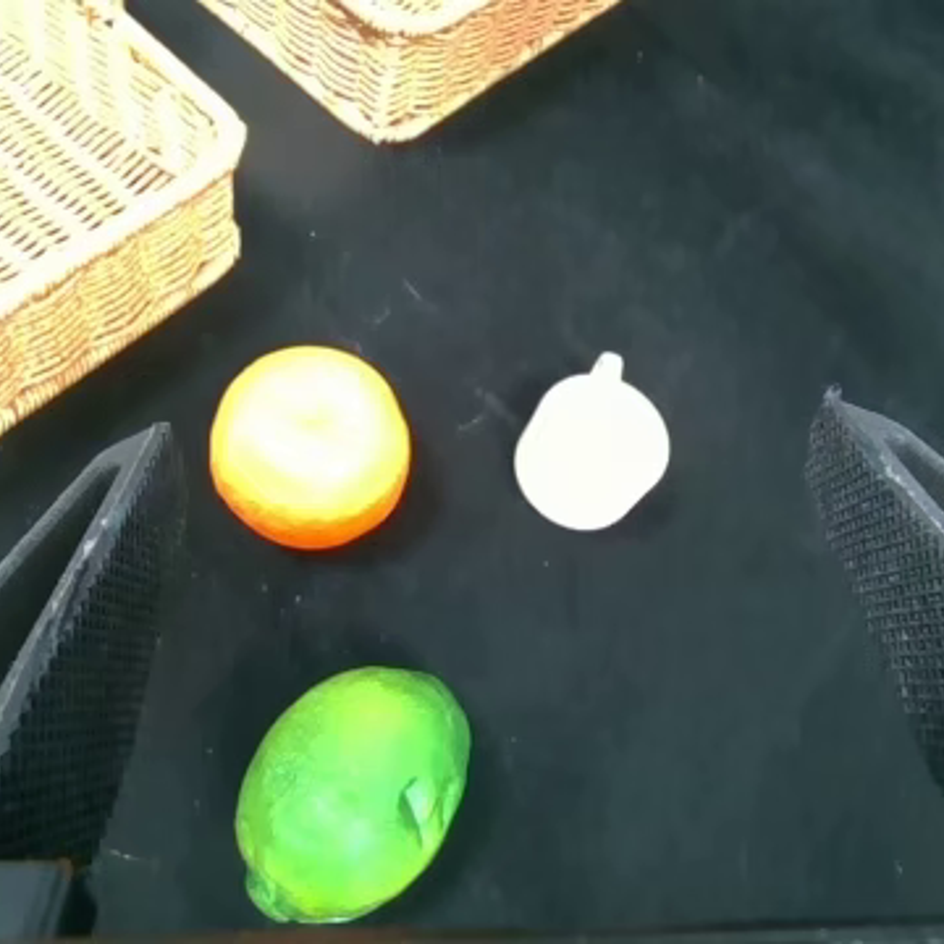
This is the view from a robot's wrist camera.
> In a Ken Burns effect going from the small white cup at (591,457) to the green fruit at (352,787), does the view drift right or left?
left
> If the image were flipped left-to-right, on which side of the green fruit at (352,787) would the small white cup at (591,457) be, left or right?
left
